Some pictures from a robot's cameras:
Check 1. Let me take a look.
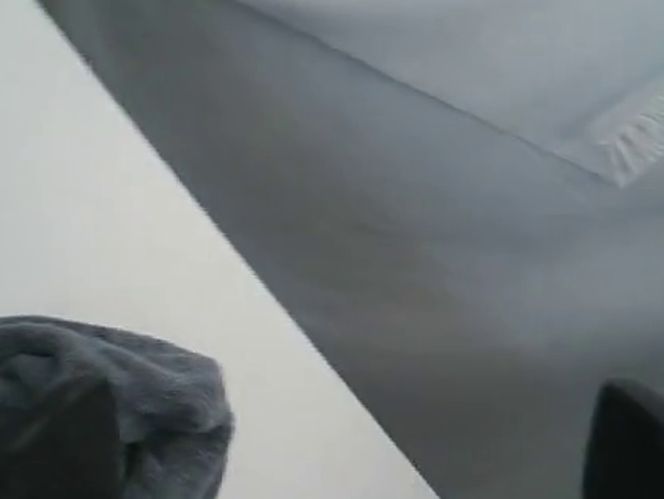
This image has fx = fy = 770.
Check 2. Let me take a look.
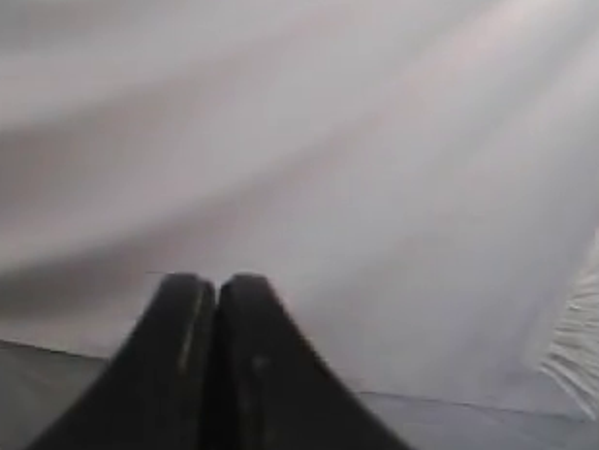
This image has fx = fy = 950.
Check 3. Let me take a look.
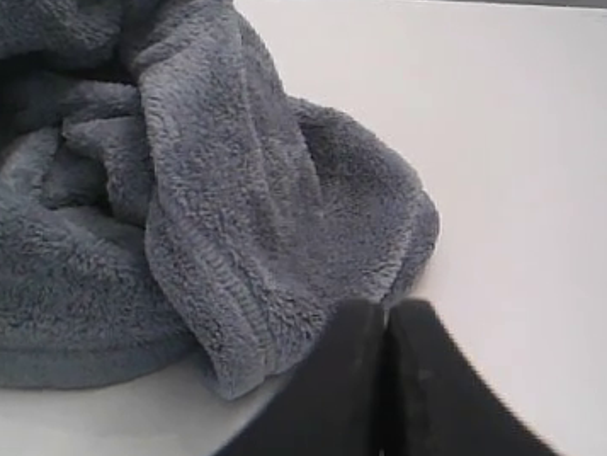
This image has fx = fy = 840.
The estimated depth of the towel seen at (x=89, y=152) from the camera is 38.5 cm.
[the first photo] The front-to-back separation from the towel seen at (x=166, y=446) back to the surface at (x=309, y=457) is 18.6 cm.
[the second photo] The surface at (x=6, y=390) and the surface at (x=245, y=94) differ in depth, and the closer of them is the surface at (x=245, y=94).
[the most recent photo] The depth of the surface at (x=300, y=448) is 7.8 cm.
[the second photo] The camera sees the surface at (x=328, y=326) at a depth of 132.4 cm.
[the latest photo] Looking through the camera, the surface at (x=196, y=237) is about 31.1 cm away.
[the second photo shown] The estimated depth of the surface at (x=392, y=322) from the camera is 128.9 cm.
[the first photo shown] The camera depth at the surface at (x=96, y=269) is 71.4 cm.
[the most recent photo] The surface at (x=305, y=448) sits 7.8 cm from the camera.
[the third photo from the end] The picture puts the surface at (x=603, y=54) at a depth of 100.7 cm.
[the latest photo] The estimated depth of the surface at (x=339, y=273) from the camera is 36.2 cm.
